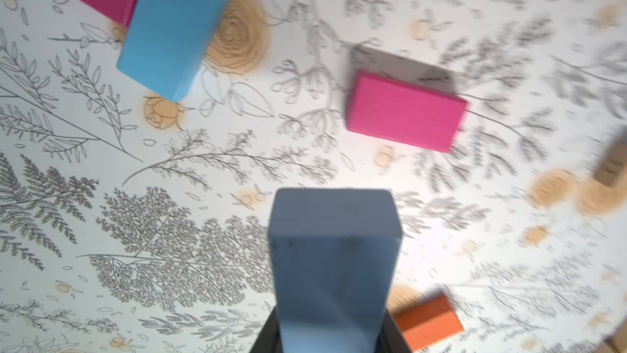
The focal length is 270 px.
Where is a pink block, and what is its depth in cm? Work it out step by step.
Pixel: (403, 113)
Edges: (351, 99), (458, 126)
Apparent span = √((458 − 351)² + (126 − 99)²) = 110 px
Physical span ≈ 5.9 cm
Depth = focal length × physical span ÷ apparent span = 270 × 5.9 ÷ 110 = 14.5 cm
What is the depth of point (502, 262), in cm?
20.7
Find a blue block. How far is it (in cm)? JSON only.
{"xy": [183, 0], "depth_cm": 11.3}
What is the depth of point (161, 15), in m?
0.115
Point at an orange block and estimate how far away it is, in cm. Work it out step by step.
Pixel: (429, 323)
Edges: (420, 305), (437, 341)
Apparent span = √((437 − 420)² + (341 − 305)²) = 40 px
Physical span ≈ 3.1 cm
Depth = focal length × physical span ÷ apparent span = 270 × 3.1 ÷ 40 = 20.9 cm
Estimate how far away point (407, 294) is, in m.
0.217
